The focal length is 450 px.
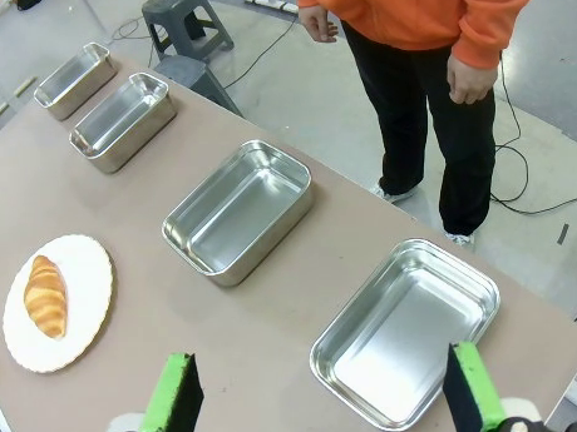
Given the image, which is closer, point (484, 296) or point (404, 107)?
point (484, 296)

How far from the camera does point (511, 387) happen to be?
41.1 cm

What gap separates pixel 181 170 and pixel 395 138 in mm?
817

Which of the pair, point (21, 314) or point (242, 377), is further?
point (21, 314)

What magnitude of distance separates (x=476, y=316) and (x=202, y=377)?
0.323 metres

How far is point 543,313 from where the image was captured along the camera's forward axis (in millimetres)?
440

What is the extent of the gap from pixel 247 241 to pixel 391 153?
929 mm

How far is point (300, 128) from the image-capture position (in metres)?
1.937

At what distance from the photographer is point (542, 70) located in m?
1.770

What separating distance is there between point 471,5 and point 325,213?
408 millimetres

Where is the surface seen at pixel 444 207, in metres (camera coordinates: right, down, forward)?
(0.484, -0.030, 1.348)

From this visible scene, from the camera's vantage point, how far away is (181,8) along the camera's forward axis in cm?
200.2

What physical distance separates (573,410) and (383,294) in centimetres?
104.2

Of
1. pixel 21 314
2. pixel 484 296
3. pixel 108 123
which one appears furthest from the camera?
pixel 108 123

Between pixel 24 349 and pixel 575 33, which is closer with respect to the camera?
pixel 24 349

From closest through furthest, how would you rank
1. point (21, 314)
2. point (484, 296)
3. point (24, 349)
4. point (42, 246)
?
point (484, 296), point (24, 349), point (21, 314), point (42, 246)

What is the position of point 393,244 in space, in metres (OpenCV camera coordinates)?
(0.127, 0.034, 0.536)

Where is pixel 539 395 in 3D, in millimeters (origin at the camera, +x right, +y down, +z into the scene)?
(263, 186, 396)

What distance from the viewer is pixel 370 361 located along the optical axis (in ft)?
1.535

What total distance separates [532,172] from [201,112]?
1302 mm

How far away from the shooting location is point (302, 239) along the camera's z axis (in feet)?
1.877

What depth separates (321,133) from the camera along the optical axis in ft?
6.205

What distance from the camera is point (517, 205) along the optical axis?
146.1cm
